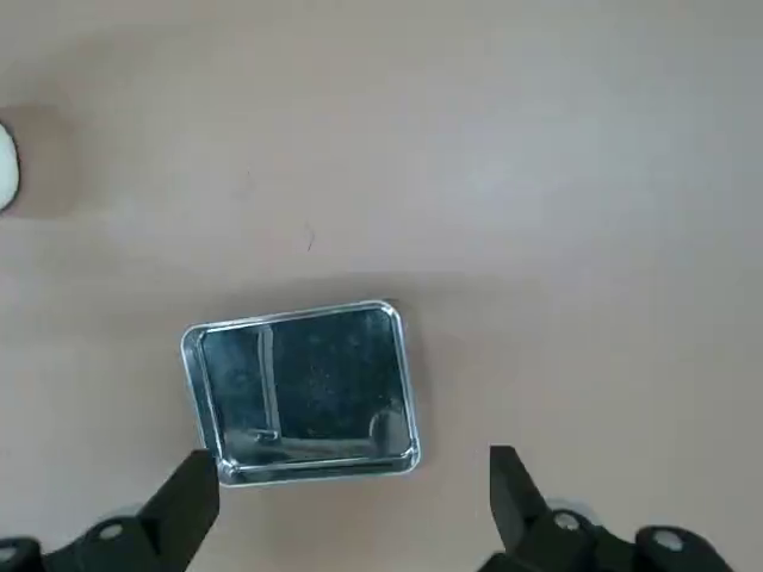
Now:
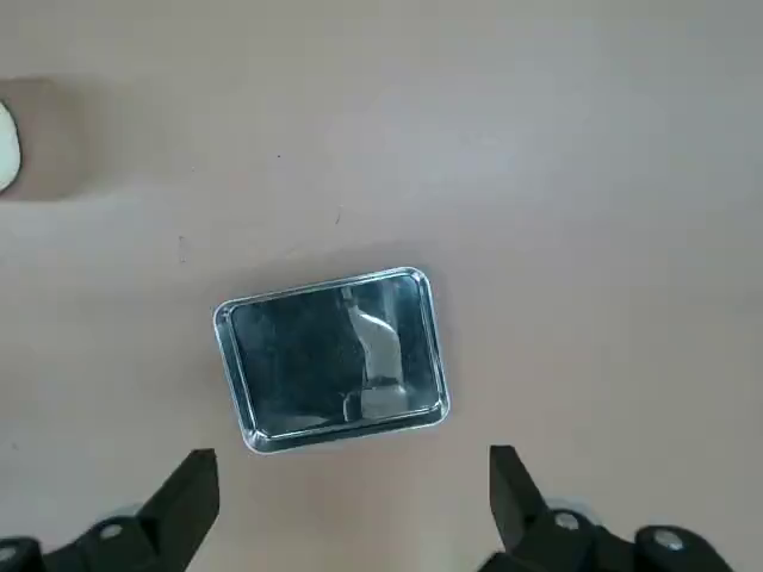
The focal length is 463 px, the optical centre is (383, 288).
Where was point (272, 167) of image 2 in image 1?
[246, 191]
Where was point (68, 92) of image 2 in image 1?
[63, 117]
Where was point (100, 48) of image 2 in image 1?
[93, 75]
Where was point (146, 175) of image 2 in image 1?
[128, 197]
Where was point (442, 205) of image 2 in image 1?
[420, 235]
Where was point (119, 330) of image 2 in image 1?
[100, 348]
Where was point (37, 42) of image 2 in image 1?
[39, 71]
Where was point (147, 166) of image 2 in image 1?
[130, 188]
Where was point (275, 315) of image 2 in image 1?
[245, 343]
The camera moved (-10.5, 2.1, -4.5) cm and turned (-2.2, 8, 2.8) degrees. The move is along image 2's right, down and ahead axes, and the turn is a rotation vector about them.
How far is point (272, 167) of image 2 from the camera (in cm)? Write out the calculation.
In image 1: (246, 191)
Lens distortion: small
Corrected for the turn = (246, 191) rotated by (2.2, -8, -2.8) degrees = (165, 175)
Parallax in x = 165 − 272 = -107 px
Pixels from centre = 165 − 383 = -218 px
Depth = (focal length × move right − pixels from centre × move ahead) ÷ parallax = (463 × (-10.5) − (-218) × (-4.5)) ÷ (-107) = (-4861.5 − 981) ÷ (-107) = -5842.5 ÷ (-107) = 54.6 cm
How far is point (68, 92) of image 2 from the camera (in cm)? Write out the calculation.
In image 1: (63, 117)
Lens distortion: small
Corrected for the turn = (63, 117) rotated by (2.2, -8, -2.8) degrees = (-60, 94)
Parallax in x = -60 − 68 = -128 px
Pixels from centre = -60 − 383 = -443 px
Depth = (focal length × move right − pixels from centre × move ahead) ÷ parallax = (463 × (-10.5) − (-443) × (-4.5)) ÷ (-128) = (-4861.5 − 1993.5) ÷ (-128) = -6855 ÷ (-128) = 53.6 cm
